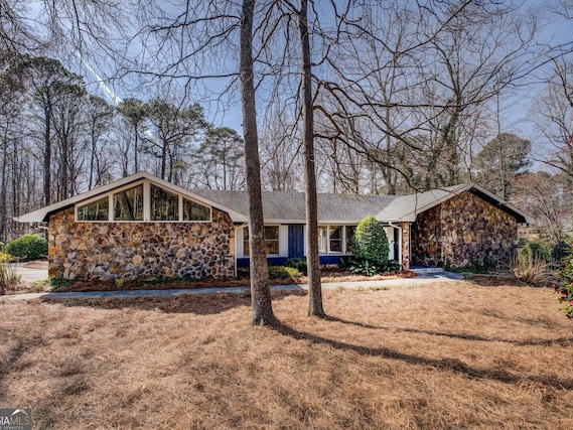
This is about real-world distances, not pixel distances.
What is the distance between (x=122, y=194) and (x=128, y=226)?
106cm

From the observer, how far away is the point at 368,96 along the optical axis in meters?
4.53

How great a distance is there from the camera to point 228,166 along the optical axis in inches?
913

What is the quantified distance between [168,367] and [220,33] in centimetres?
496

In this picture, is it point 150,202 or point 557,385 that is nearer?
point 557,385

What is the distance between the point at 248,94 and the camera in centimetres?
522

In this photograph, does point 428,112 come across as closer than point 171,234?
Yes

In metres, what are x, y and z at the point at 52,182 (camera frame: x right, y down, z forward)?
(-17.68, -2.44, 22.82)

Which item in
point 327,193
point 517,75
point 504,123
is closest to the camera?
point 517,75

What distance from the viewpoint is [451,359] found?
156 inches

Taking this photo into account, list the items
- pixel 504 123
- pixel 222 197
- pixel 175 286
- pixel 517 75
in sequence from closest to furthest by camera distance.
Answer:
1. pixel 517 75
2. pixel 175 286
3. pixel 504 123
4. pixel 222 197

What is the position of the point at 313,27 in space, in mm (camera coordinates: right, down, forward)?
(442, -3040, 4855)

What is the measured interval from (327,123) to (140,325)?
232 inches

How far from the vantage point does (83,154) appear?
23.5 meters

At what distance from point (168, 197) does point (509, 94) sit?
9540mm

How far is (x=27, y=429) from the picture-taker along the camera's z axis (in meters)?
2.65

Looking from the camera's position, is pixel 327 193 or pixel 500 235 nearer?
pixel 500 235

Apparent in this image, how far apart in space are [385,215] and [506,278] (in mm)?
5350

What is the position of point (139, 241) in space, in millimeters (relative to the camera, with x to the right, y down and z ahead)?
(-4953, 880, 10137)

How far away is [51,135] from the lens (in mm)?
20747

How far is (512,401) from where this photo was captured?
294 centimetres

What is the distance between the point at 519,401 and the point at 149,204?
403 inches

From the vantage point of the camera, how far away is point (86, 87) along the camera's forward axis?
432cm
